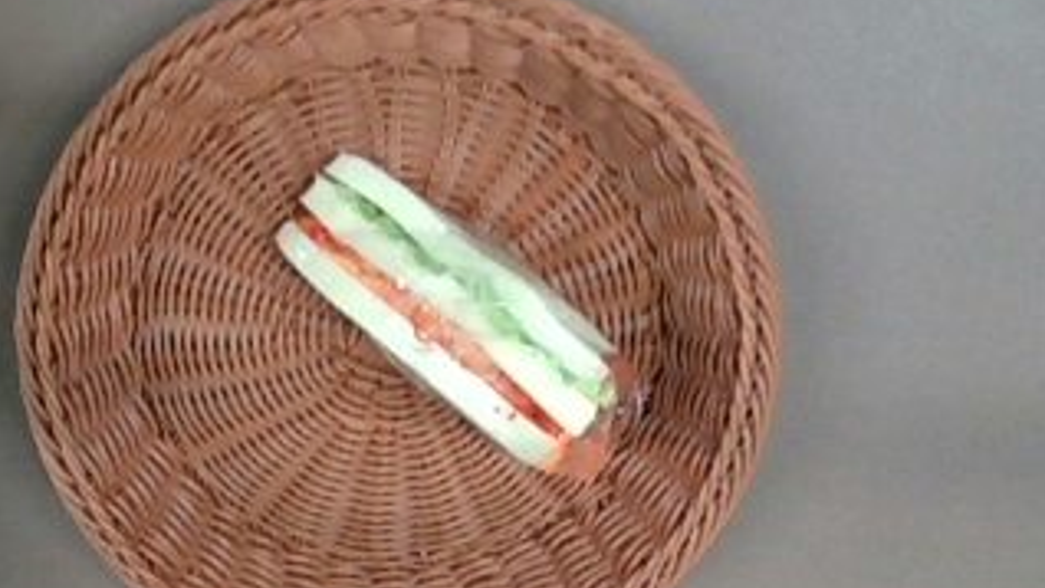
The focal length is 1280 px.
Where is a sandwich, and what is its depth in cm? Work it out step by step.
Location: (461, 320)
Endpoints: (414, 377), (511, 256)
Apparent span = sqrt((511 - 414)**2 + (377 - 256)**2) = 155 px
True span ~ 5.3 cm
Depth = focal length * true span / apparent span = 1280 * 5.3 / 155 = 43.8 cm
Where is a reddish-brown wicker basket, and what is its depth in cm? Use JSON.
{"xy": [244, 454], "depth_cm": 55.1}
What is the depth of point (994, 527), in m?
0.558
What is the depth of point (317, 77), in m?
0.489
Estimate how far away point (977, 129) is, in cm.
49.8
